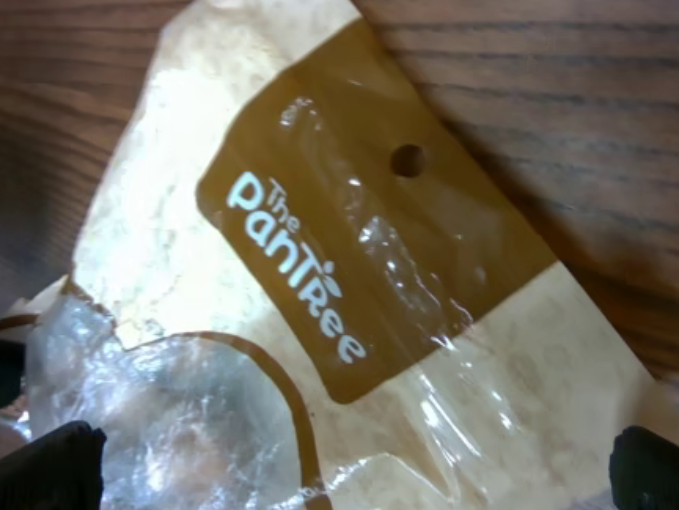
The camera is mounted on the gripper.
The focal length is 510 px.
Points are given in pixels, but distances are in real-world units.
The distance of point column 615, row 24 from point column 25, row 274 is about 23.9 centimetres.
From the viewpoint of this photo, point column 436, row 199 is 11.2 centimetres away.
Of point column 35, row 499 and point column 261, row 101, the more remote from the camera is point column 261, row 101.
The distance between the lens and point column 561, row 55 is 10.2 centimetres.
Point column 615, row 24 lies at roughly 9.6 centimetres from the camera.
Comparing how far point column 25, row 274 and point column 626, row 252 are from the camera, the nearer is point column 626, row 252.
